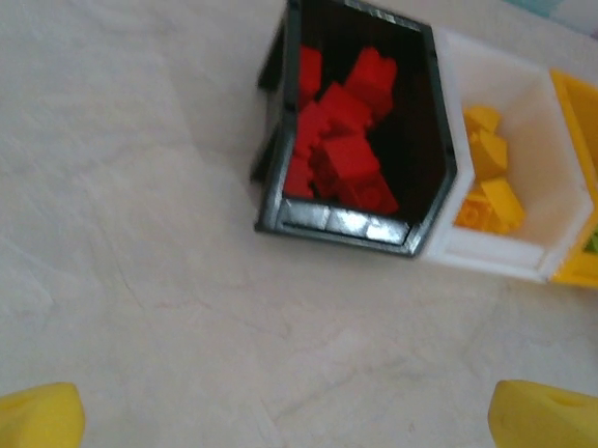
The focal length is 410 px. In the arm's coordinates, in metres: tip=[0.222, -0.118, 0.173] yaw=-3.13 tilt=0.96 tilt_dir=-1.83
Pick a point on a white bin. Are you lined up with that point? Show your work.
White bin: pixel (544, 175)
Where the gripper would land if lowered vertically: (184, 430)
Error right in the picture ≈ 0.260 m
Error up in the picture ≈ 0.188 m
Picture right, in the arm's axes = (cos(yaw), sin(yaw)) = (cos(-3.13), sin(-3.13)) = (-1.000, -0.012)
Picture up, in the arm's axes = (-sin(yaw), cos(yaw)) = (0.012, -1.000)
Move = error right · picture right + error up · picture up = 0.260 · (-1.000, -0.012) + 0.188 · (0.012, -1.000) = (-0.258, -0.191) m
Goal = tip + move = (0.222, -0.118) + (-0.258, -0.191) = (-0.036, -0.309) m
Length of the move = √((-0.258)² + (-0.191)²) = 0.321 m
Lined up (within 0.02 m)? 0.321 ≥ 0.02, so no
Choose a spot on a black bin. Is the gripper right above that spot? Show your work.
Black bin: pixel (410, 142)
Where the gripper would land if lowered vertically: (184, 430)
Error right in the picture ≈ 0.138 m
Error up in the picture ≈ 0.194 m
Picture right, in the arm's axes = (cos(yaw), sin(yaw)) = (cos(-3.13), sin(-3.13)) = (-1.000, -0.012)
Picture up, in the arm's axes = (-sin(yaw), cos(yaw)) = (0.012, -1.000)
Move = error right · picture right + error up · picture up = 0.138 · (-1.000, -0.012) + 0.194 · (0.012, -1.000) = (-0.136, -0.196) m
Goal = tip + move = (0.222, -0.118) + (-0.136, -0.196) = (0.086, -0.314) m
Length of the move = √((-0.136)² + (-0.196)²) = 0.239 m
Lined up (within 0.02 m)? 0.239 ≥ 0.02, so no
